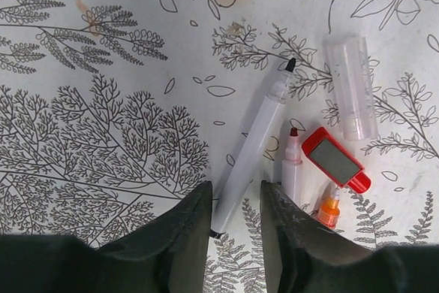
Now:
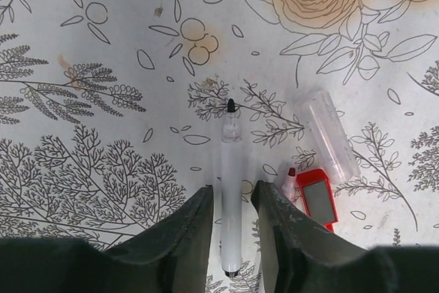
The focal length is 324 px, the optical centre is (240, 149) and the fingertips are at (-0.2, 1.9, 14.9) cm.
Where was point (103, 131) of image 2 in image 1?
[122, 81]
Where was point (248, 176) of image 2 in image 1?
[274, 132]
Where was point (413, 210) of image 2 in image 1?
out of view
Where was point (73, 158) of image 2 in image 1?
[91, 111]
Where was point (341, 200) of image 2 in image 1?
[372, 160]
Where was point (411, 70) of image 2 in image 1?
out of view
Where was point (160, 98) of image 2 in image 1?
[183, 45]
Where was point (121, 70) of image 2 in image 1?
[142, 13]
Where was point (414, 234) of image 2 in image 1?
out of view
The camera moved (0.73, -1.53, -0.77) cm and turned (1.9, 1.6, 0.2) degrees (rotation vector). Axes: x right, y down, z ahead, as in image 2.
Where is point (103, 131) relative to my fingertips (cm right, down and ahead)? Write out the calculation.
Match in image 1: (122, 81)
Lens distortion: small
With the camera's turn undone = (122, 81) rotated by (-1.9, -1.6, -0.2) degrees = (112, 92)
Disparity in y = 92 - 131 = -39 px
Pixels from centre = 92 - 149 = -57 px
Depth = (focal length * move down - pixels from centre * move ahead) / disparity = (324 * (-1.53) - (-57) * (-0.77)) / (-39) = (-495.72 - 43.89) / (-39) = -539.61 / (-39) = 13.8 cm
Right of the camera = (x - centre x) * depth / focal length = (103 - 240) * 13.8 / 324 = -5.8 cm
Down from the camera = (y - centre y) * depth / focal length = (131 - 149) * 13.8 / 324 = -0.8 cm
Offset = (right, down, depth) - fingertips = (-5.8, -0.8, 13.8) - (-0.2, 1.9, 14.9) = (-5.6, -2.7, -1.1) cm
Is that point where the fingertips would close? no
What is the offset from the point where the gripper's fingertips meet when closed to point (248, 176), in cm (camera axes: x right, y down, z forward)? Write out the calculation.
Match in image 1: (274, 132)
Lens distortion: small
With the camera's turn undone = (274, 132) rotated by (-1.9, -1.6, -0.2) degrees = (265, 143)
Disparity in y = 143 - 176 = -33 px
Pixels from centre = 143 - 149 = -6 px
Depth = (focal length * move down - pixels from centre * move ahead) / disparity = (324 * (-1.53) - (-6) * (-0.77)) / (-33) = (-495.72 - 4.62) / (-33) = -500.34 / (-33) = 15.2 cm
Right of the camera = (x - centre x) * depth / focal length = (248 - 240) * 15.2 / 324 = 0.4 cm
Down from the camera = (y - centre y) * depth / focal length = (176 - 149) * 15.2 / 324 = 1.3 cm
Offset = (right, down, depth) - fingertips = (0.4, 1.3, 15.2) - (-0.2, 1.9, 14.9) = (0.6, -0.6, 0.3) cm
Is that point where the fingertips would close? maybe
